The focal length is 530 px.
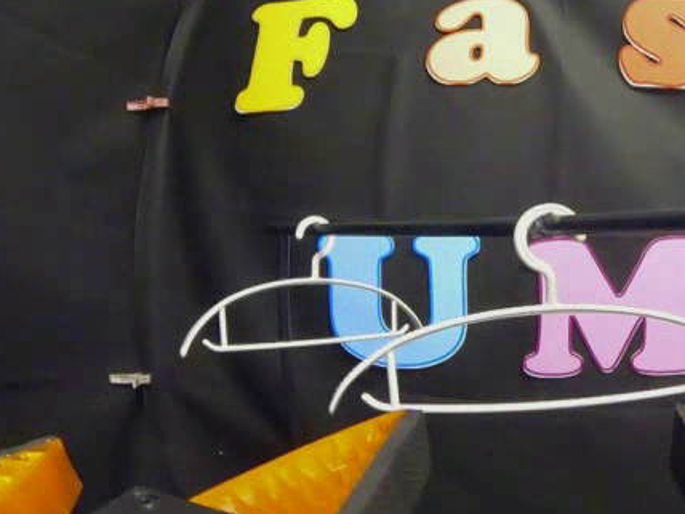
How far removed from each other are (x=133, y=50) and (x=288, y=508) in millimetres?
1386

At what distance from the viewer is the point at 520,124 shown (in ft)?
2.918

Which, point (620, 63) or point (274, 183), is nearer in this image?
point (620, 63)

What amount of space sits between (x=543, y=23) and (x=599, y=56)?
5.69 inches

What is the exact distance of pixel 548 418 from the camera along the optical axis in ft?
2.883

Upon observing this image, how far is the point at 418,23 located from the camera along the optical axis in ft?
3.199

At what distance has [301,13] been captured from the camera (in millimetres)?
1080

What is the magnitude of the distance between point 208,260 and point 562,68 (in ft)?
2.916

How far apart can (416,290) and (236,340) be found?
45.5 cm

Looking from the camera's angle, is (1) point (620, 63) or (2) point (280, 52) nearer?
(1) point (620, 63)

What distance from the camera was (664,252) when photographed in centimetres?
78.3

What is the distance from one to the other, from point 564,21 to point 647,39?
0.587 feet

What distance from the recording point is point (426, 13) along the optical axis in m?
0.970

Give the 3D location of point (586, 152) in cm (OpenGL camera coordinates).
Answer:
(44.1, 21.5, -84.1)

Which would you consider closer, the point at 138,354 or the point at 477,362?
the point at 477,362

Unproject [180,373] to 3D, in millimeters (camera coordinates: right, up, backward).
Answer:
(-405, -311, -1162)

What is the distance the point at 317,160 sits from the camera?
40.98 inches

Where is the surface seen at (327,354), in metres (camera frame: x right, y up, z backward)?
(-0.042, -0.229, -1.072)

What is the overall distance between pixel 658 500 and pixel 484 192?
799mm

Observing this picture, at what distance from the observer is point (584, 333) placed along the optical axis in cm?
83.1

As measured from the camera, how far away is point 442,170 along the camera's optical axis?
943 mm
